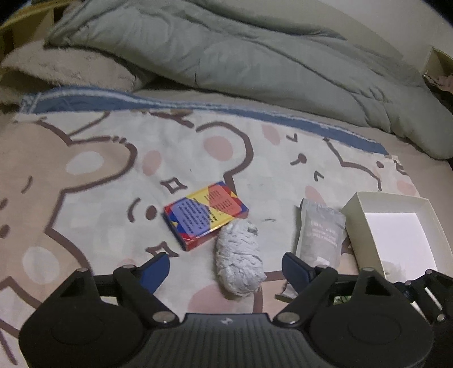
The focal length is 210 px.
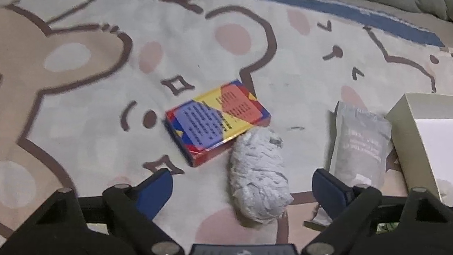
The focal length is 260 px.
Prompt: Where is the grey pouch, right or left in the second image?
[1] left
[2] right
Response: 2

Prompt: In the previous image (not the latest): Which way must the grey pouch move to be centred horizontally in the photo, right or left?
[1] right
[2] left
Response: 2

